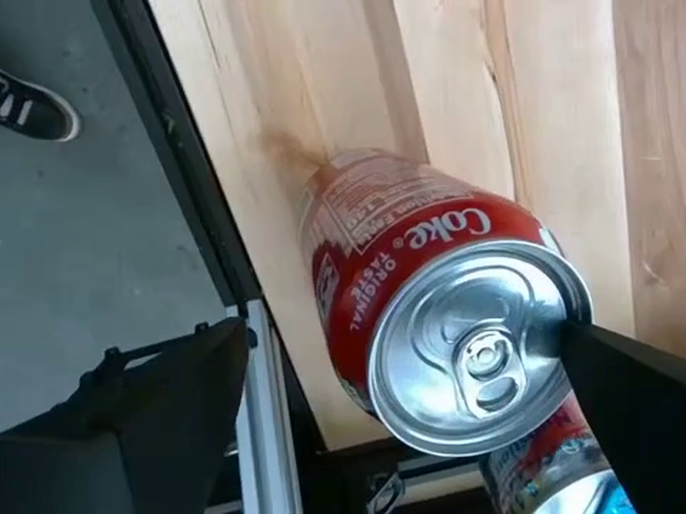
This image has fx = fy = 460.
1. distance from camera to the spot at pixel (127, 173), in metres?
0.995 metres
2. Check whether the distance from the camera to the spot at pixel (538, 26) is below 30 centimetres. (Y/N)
Y
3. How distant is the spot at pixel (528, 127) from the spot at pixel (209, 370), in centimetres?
17.1 centimetres
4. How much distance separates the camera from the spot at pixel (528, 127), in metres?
0.196 metres
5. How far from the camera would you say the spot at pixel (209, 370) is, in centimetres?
8.5 centimetres
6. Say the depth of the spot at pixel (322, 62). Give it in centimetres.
19.2 centimetres
